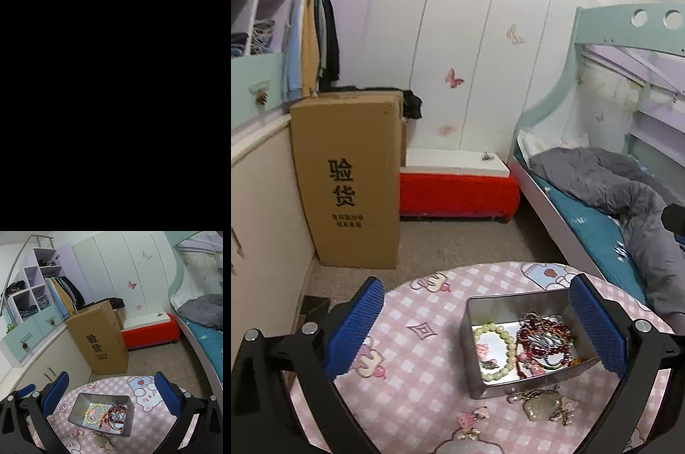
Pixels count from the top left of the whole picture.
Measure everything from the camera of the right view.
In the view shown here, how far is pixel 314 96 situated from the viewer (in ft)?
2.668

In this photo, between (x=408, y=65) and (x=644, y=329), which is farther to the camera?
(x=408, y=65)

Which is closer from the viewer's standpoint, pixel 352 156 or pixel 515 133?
pixel 352 156

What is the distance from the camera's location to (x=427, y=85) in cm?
130.4

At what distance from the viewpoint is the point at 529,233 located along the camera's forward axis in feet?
5.264

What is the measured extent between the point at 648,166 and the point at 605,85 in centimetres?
79.7

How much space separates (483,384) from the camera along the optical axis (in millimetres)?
161

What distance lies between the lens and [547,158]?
1350 mm

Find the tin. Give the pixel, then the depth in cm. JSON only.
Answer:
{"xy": [514, 309], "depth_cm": 25.6}

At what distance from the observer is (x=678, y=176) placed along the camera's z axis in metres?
1.207

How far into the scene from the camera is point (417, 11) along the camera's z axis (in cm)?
96.5

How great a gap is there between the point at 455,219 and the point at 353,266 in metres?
0.754

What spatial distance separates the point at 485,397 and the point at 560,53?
1.829 metres

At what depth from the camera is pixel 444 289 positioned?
0.311 m

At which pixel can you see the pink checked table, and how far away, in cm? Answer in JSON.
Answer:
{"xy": [413, 374], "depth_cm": 21.5}

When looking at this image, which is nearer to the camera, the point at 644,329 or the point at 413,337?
the point at 644,329

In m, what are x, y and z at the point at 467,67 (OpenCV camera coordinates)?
(0.040, -0.993, 1.256)

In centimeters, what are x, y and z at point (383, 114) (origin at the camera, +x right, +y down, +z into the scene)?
(-26.9, -38.8, 74.2)

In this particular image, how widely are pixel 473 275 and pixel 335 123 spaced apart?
29.47 inches
